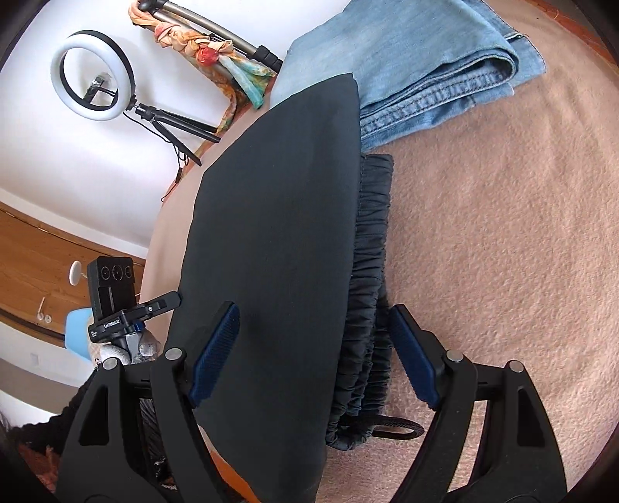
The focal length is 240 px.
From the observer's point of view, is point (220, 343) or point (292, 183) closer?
point (220, 343)

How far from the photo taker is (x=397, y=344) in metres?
0.096

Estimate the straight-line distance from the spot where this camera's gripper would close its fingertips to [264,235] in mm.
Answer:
51

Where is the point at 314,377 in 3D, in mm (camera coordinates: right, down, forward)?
(1, 55, 89)

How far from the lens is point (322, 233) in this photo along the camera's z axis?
106mm

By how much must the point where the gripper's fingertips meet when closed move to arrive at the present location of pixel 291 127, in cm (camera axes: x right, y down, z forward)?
(-1.4, -11.3, 1.3)

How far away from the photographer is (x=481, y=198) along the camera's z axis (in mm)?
102

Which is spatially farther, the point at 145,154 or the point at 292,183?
the point at 145,154

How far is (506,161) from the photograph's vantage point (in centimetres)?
9.3

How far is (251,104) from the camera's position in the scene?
392 millimetres

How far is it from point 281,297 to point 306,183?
59mm

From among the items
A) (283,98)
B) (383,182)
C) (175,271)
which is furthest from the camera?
(175,271)

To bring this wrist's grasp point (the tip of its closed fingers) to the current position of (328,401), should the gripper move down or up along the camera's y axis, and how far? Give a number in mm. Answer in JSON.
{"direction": "down", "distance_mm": 26}

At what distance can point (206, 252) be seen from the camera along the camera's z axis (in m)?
0.190

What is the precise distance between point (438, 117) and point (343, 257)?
0.104 metres

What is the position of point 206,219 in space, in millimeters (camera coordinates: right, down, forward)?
(-98, -24, 208)

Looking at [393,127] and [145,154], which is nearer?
[393,127]

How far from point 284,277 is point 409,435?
0.109 meters

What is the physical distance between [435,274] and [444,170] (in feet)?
0.203

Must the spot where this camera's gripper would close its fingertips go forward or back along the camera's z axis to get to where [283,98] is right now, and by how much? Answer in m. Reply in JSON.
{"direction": "forward", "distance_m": 0.095}

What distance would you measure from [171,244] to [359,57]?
488mm

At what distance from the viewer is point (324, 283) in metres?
0.098

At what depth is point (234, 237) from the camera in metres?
0.160

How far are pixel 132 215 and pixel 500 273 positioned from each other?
1.452m

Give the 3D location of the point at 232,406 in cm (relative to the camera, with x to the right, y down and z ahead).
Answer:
(-4.9, 10.0, 11.7)

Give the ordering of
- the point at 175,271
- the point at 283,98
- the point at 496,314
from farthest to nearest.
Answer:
the point at 175,271
the point at 283,98
the point at 496,314

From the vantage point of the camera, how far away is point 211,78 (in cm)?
32.8
